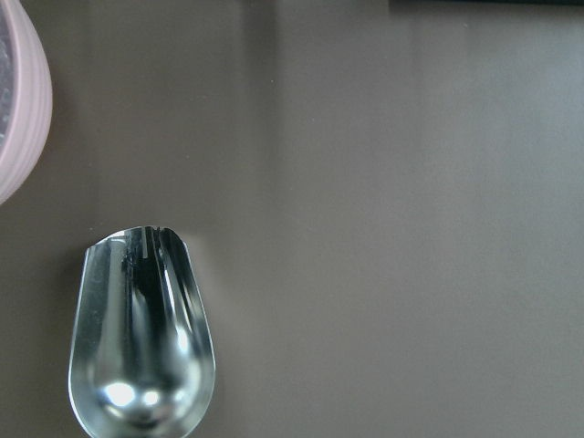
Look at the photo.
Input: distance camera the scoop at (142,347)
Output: It's about 286 millimeters away.
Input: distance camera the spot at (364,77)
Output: It's about 308 millimeters away.
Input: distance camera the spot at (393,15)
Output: It's about 307 millimeters away.
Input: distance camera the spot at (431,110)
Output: It's about 311 millimeters away.
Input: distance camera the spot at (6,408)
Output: It's about 309 millimeters away.
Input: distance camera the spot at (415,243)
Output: It's about 315 millimeters away.
